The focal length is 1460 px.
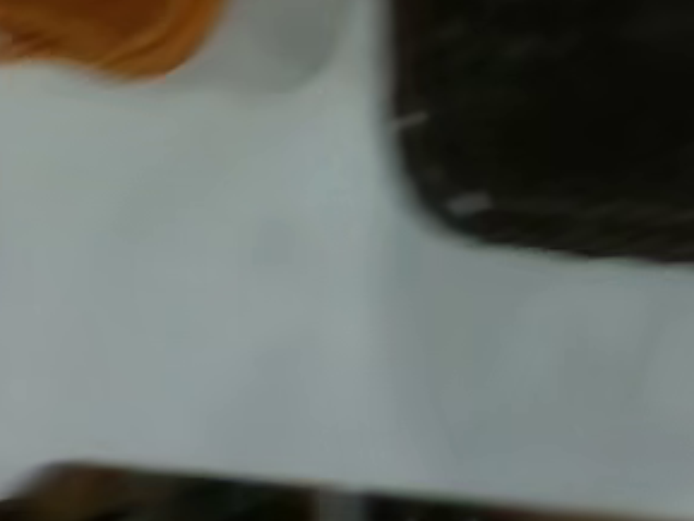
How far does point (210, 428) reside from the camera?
576 mm

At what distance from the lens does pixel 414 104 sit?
454 millimetres

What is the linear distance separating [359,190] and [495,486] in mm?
117

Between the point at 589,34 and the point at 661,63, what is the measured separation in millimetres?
24

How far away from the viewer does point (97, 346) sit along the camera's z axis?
60.7 cm

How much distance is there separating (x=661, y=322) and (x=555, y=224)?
0.06 meters

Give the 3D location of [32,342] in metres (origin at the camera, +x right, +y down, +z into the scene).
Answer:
(-0.136, 0.035, 0.628)

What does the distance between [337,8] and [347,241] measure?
0.09m

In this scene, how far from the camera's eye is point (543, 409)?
0.50 metres

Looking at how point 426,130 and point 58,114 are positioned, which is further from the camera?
point 58,114

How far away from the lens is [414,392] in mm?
524

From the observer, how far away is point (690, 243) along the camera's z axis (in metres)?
0.43

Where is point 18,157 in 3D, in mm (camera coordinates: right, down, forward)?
(-143, -45, 630)

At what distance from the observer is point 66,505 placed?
620 millimetres

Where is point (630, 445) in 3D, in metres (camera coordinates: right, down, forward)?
(0.092, 0.060, 0.479)

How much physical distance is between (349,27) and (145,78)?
77 millimetres

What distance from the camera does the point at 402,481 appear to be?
527 millimetres

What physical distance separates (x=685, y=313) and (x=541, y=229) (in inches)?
2.48

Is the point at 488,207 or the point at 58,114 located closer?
the point at 488,207

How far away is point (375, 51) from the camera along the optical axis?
0.53 meters
